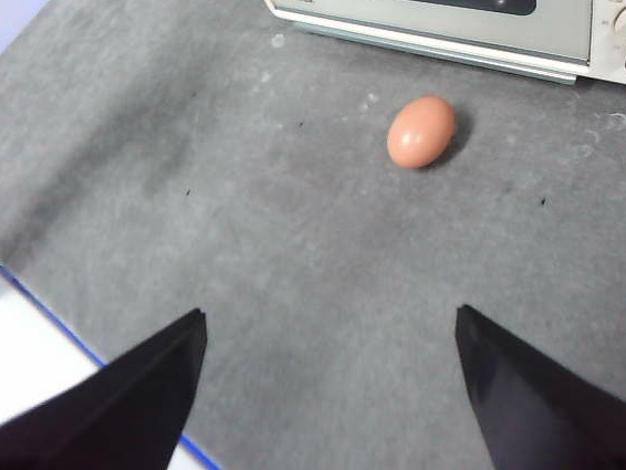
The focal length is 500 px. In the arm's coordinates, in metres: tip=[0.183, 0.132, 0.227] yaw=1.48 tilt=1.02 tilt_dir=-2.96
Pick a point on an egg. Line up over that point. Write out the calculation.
Egg: pixel (421, 129)
Where the gripper would land: (477, 444)
Offset right in the picture ≈ 0.000 m
Offset up in the picture ≈ 0.197 m
Picture right, in the arm's axes = (cos(yaw), sin(yaw)) = (cos(1.48), sin(1.48)) = (0.091, 0.996)
Picture up, in the arm's axes = (-sin(yaw), cos(yaw)) = (-0.996, 0.091)
Move = offset right * picture right + offset up * picture up = 0.000 * (0.091, 0.996) + 0.197 * (-0.996, 0.091) = (-0.196, 0.018) m
Goal = tip + move = (0.183, 0.132) + (-0.196, 0.018) = (-0.013, 0.150) m
Distance to move = sqrt((-0.196)^2 + 0.018^2) = 0.197 m
Lined up before moving (within 0.02 m)? 0.197 >= 0.02, so no
